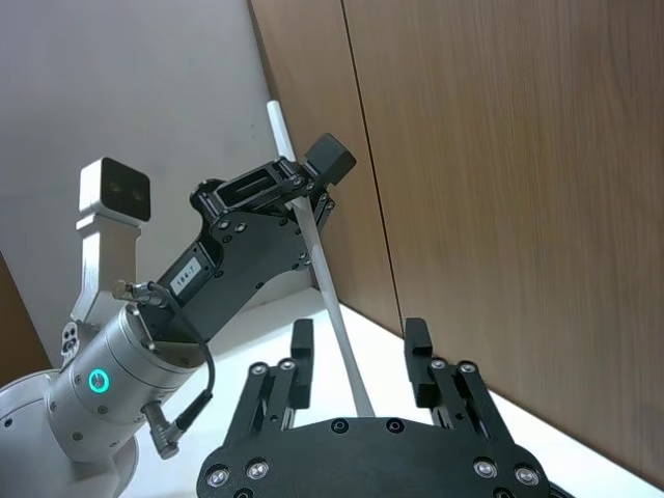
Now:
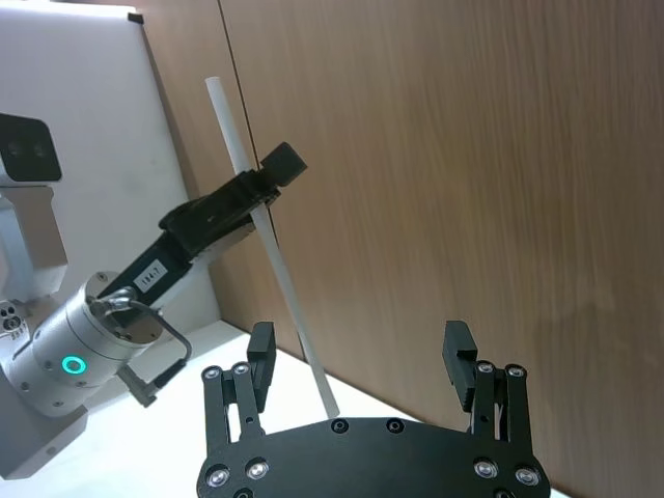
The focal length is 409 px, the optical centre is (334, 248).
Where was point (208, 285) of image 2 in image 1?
hidden
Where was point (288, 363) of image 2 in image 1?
[385, 339]
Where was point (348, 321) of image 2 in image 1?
[460, 301]
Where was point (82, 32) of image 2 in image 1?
out of view
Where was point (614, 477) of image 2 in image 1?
out of view
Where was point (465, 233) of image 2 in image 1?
[643, 210]
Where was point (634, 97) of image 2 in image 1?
out of view
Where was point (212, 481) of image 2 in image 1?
on the gripper
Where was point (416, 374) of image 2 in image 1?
[544, 368]
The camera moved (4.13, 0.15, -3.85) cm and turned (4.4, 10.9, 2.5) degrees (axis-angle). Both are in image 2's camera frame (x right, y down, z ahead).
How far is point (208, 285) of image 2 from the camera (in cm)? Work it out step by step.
Same point in image 1: hidden, so can't triangulate
Depth ≈ 94.9 cm
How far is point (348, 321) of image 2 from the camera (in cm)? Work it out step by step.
Same point in image 1: (460, 301)
Lens distortion: small
Corrected for the turn = (460, 301) rotated by (-4.4, -10.9, -2.5) degrees = (382, 327)
Disparity in x = 382 - 348 = 34 px
Pixels from centre = 382 - 334 = 48 px
Depth = (focal length · move right - pixels from centre · move ahead) / disparity = (409 · 4.13 - 48 · (-3.85)) / 34 = (1689.17 - (-184.8)) / 34 = 1873.97 / 34 = 55.1 cm
